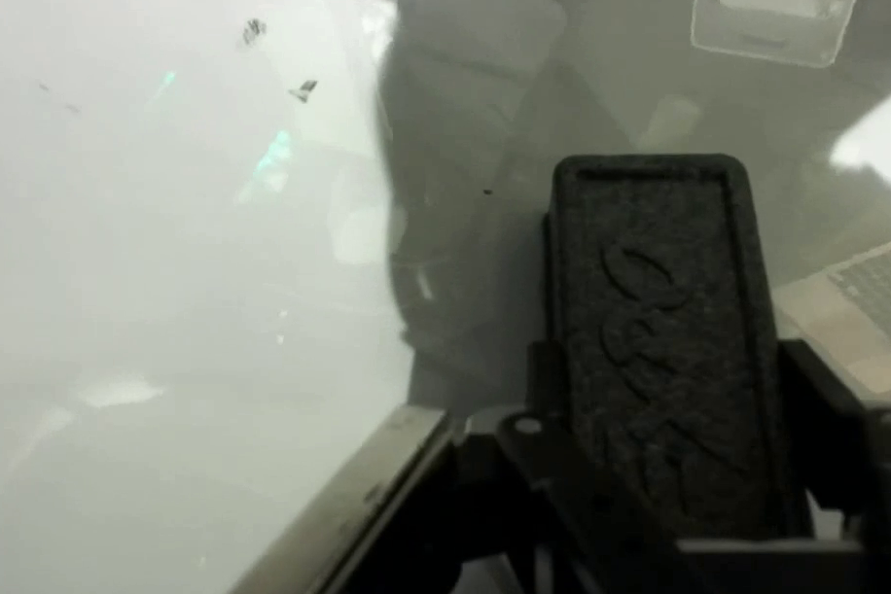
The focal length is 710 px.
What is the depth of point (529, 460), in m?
0.110
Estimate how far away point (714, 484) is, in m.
0.140
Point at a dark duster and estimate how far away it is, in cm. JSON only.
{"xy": [655, 285], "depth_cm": 16.1}
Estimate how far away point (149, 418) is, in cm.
16.5
